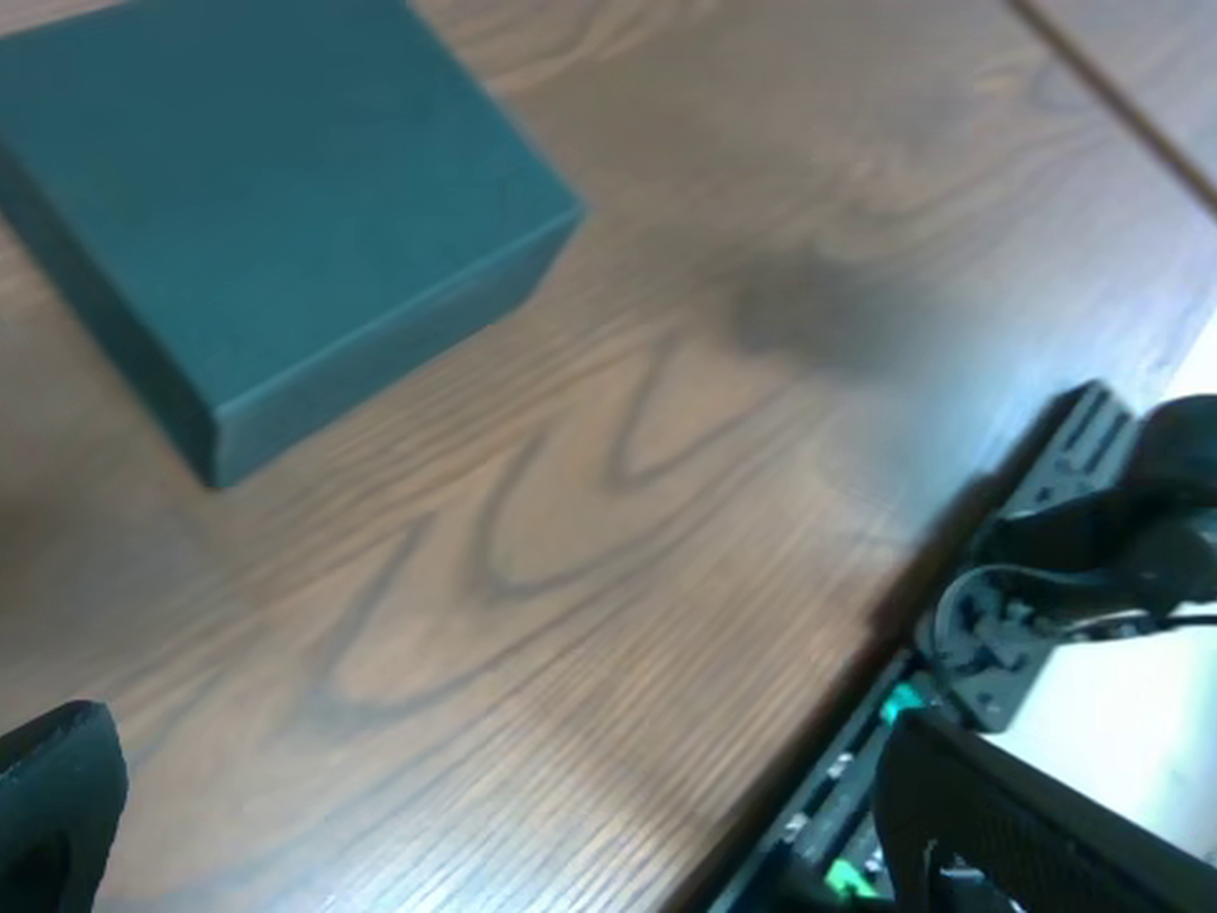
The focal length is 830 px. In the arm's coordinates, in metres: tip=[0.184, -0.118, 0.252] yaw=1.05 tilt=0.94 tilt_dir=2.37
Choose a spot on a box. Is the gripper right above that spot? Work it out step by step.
Box: pixel (287, 206)
Going straight down, the gripper lands at: (272, 814)
Error right in the picture ≈ -0.028 m
Error up in the picture ≈ 0.221 m
Picture right, in the arm's axes = (cos(yaw), sin(yaw)) = (cos(1.05), sin(1.05)) = (0.498, 0.867)
Picture up, in the arm's axes = (-sin(yaw), cos(yaw)) = (-0.867, 0.498)
Move = error right · picture right + error up · picture up = -0.028 · (0.498, 0.867) + 0.221 · (-0.867, 0.498) = (-0.206, 0.086) m
New position = tip + move = (0.184, -0.118) + (-0.206, 0.086) = (-0.022, -0.032) m
Length of the move = √((-0.206)² + 0.086²) = 0.223 m
Lined up (within 0.02 m)? 0.223 ≥ 0.02, so no
